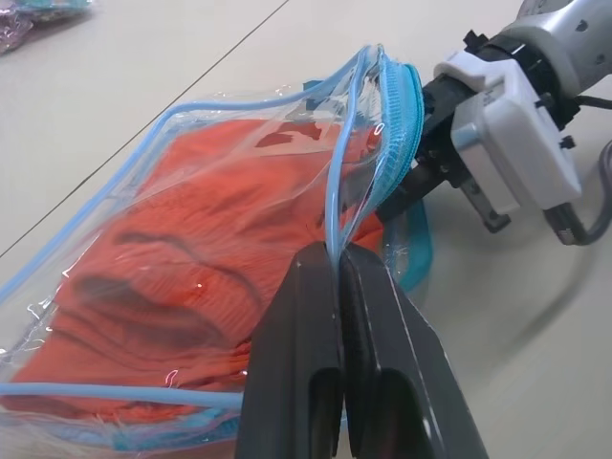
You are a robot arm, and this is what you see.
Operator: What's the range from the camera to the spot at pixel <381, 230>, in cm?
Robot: 17.9 cm from the camera.
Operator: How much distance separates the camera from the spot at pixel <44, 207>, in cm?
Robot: Its depth is about 28.8 cm.
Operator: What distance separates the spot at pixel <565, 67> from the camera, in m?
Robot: Estimated at 0.171 m.
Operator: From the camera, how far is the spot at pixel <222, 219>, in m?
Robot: I'd say 0.144 m.
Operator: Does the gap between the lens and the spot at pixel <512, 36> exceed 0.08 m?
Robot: Yes
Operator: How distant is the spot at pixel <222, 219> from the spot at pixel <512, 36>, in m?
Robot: Straight line: 0.166 m.
